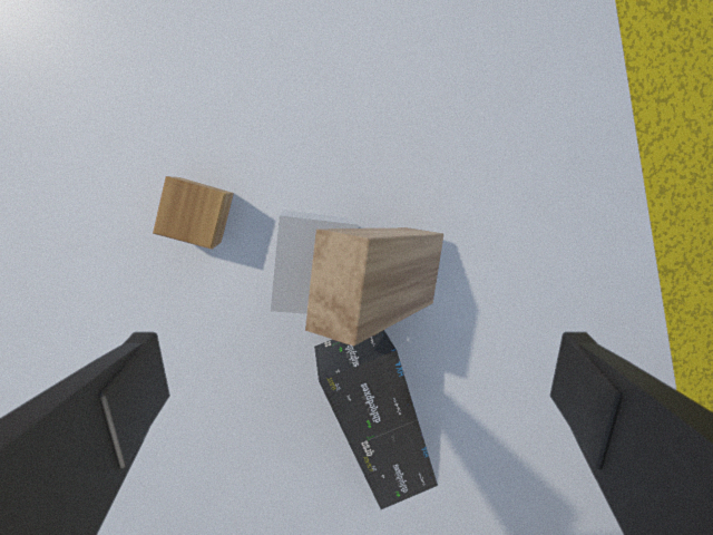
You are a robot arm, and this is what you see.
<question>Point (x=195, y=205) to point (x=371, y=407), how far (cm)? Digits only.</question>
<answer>14</answer>
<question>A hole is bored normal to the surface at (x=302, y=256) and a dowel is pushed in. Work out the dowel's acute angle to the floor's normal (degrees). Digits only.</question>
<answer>0</answer>
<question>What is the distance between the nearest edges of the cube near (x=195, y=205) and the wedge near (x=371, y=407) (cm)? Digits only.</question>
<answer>8</answer>
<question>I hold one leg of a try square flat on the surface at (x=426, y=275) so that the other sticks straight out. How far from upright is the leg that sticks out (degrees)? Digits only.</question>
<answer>53</answer>
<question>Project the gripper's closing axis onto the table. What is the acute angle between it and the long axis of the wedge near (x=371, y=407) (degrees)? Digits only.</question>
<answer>71</answer>
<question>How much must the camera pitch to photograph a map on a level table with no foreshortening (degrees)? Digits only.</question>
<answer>13</answer>
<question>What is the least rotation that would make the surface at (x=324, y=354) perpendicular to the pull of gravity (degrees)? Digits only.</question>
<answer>90</answer>
